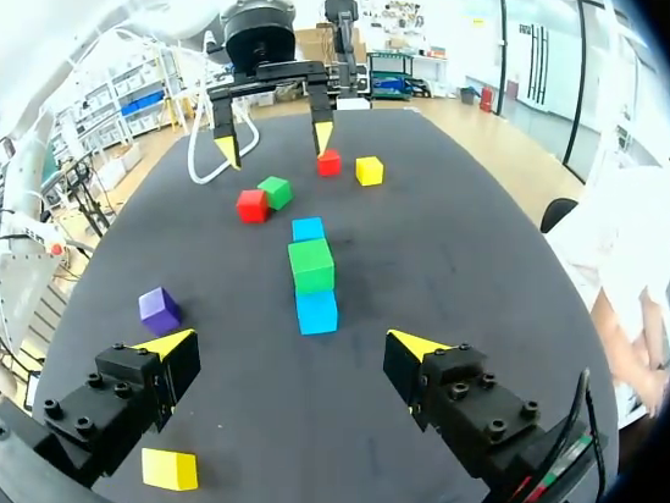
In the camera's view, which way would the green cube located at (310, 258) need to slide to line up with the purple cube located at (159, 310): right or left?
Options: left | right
left

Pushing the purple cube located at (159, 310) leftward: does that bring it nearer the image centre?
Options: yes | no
no

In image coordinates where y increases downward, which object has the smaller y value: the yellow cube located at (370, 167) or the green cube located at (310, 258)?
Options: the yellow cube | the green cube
the yellow cube

